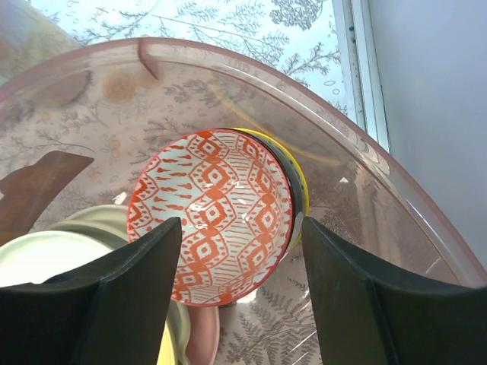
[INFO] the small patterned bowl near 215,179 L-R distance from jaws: left: 0.8 in
